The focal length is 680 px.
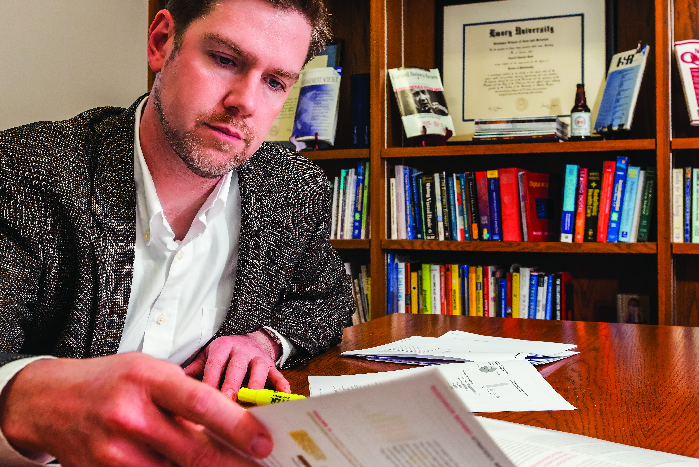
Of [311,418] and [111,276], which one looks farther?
[111,276]

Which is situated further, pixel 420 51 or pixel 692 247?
pixel 420 51

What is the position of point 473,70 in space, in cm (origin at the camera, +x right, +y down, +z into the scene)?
(48, -63, 262)

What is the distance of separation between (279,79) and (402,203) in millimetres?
1468

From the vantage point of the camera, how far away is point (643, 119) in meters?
2.42

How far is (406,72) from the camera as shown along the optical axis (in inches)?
99.0

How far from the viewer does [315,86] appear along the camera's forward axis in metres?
2.65

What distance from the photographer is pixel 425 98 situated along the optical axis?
2.52 metres

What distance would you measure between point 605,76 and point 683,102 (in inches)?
10.9

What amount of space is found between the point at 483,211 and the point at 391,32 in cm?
78

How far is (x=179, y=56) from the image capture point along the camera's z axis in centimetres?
109

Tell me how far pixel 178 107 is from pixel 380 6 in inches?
64.8

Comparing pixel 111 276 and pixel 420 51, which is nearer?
pixel 111 276

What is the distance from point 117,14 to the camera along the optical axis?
272cm

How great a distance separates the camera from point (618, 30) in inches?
95.6

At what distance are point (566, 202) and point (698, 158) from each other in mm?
490

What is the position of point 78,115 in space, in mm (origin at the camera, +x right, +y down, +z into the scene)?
(-517, -226, 1296)

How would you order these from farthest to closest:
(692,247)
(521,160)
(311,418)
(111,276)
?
(521,160) > (692,247) > (111,276) > (311,418)

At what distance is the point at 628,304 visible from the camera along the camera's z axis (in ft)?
7.83

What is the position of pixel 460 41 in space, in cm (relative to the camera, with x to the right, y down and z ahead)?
(43, -75, 264)

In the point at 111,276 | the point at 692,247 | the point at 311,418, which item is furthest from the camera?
the point at 692,247

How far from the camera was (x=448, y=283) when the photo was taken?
8.24 ft

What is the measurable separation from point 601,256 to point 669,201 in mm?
382
